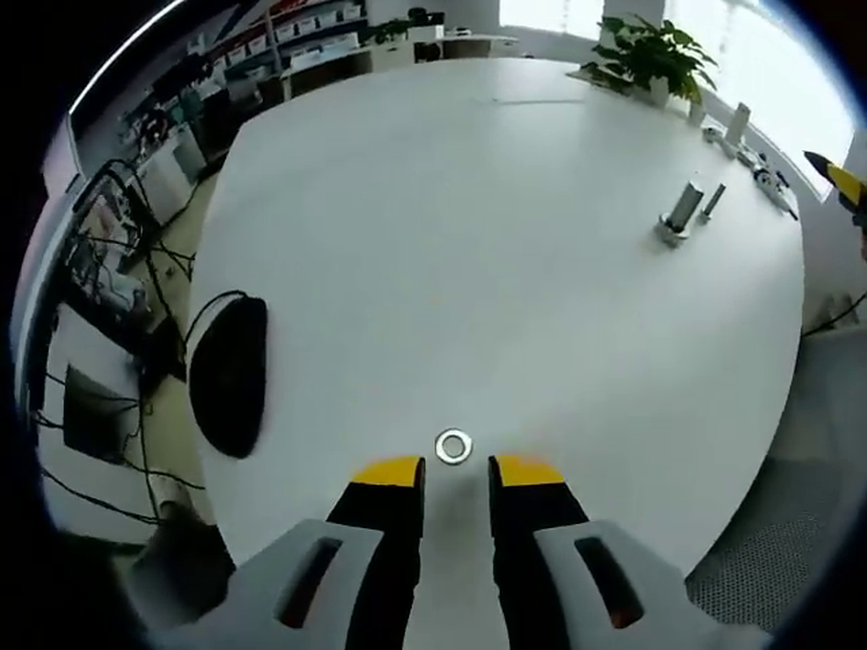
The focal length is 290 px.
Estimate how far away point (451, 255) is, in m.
0.204
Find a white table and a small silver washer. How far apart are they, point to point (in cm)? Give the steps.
White table: pixel (474, 244), depth ≈ 20.9 cm
Small silver washer: pixel (453, 446), depth ≈ 14.4 cm
Difference across the image ≈ 12.7 cm
Depth difference = 20.9 − 14.4 = 6.5 cm
Straight-line distance = √(difference across the image² + depth difference²) = √(12.7² + 6.5²) = 14.3 cm
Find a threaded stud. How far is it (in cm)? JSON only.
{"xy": [682, 214], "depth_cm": 18.3}
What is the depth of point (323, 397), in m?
0.158
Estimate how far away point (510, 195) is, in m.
0.237
